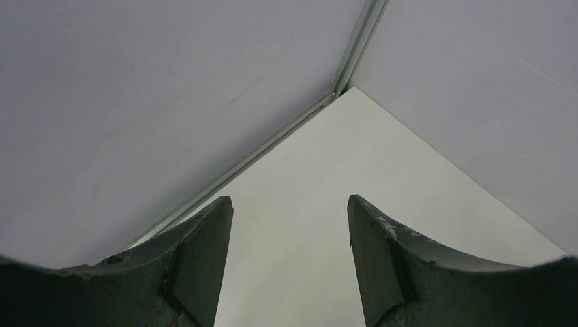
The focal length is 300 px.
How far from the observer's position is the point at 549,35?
1.301 ft

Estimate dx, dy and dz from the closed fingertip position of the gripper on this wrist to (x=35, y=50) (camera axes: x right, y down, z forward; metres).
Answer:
(-0.167, -0.094, 0.042)

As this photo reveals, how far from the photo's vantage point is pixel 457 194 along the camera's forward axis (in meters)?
0.58

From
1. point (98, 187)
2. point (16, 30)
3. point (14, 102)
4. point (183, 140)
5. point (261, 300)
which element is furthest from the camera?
point (261, 300)

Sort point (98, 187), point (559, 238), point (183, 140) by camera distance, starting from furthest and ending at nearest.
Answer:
1. point (559, 238)
2. point (183, 140)
3. point (98, 187)

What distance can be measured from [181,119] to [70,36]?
16.2 cm

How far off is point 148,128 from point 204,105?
7.6 cm

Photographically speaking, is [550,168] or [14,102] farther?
[550,168]

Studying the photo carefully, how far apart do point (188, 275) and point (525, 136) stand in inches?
23.25

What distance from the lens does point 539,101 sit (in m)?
0.45

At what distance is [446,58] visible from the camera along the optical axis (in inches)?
19.90

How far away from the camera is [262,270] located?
447 mm

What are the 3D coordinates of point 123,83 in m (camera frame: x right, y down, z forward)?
(-0.152, -0.072, 0.259)

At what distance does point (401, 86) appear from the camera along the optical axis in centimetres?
59.8

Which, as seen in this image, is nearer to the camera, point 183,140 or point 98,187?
point 98,187

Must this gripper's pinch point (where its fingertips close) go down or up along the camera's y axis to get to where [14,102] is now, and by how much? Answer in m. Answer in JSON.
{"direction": "up", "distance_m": 0.062}

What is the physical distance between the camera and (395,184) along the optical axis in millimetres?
568

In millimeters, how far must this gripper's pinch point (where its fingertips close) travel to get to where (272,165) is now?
394

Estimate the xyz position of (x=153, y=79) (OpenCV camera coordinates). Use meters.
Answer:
(-0.135, -0.082, 0.282)

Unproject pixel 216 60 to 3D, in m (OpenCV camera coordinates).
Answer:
(-0.087, -0.117, 0.330)

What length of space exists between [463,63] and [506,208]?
310mm

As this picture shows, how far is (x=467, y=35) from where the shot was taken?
0.46m

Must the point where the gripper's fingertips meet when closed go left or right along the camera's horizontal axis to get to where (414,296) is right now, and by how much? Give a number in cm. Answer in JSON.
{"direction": "right", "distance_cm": 3.0}

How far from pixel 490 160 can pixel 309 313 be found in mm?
440

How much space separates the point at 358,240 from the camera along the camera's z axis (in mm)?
124

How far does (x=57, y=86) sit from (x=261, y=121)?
0.34m

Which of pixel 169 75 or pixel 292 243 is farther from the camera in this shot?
pixel 292 243
